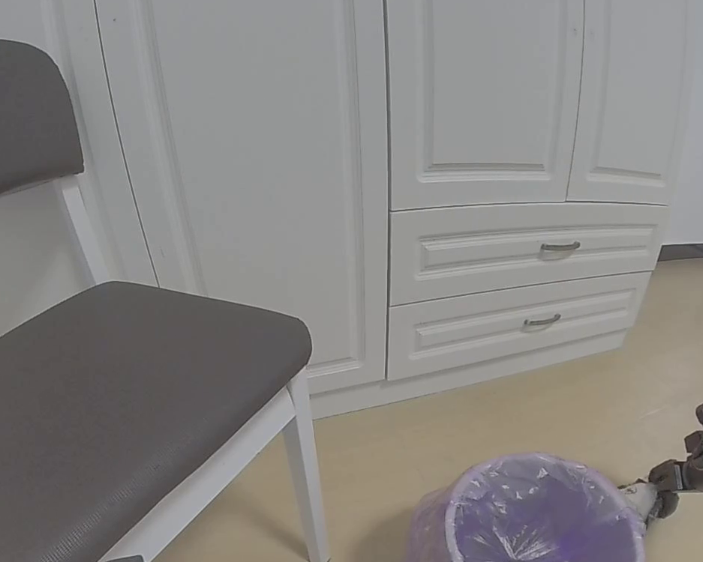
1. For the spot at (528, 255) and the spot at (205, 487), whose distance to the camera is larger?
the spot at (528, 255)
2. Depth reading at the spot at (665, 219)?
roughly 89.5 cm
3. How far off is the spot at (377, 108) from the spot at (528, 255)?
roughly 43.5 cm
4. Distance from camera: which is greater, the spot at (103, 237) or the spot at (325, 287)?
the spot at (325, 287)
